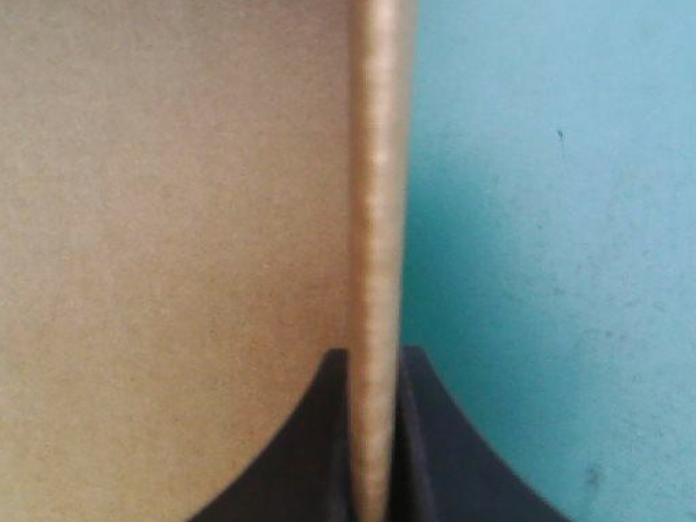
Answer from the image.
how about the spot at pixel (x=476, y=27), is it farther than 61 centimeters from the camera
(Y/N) N
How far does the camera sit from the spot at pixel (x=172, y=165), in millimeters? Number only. 161
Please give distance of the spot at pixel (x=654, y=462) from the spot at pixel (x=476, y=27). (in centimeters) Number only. 20.4
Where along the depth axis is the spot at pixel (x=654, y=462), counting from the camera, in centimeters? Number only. 28.1
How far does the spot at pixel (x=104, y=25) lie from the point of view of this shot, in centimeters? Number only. 15.5
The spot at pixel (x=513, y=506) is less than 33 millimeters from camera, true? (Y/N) N
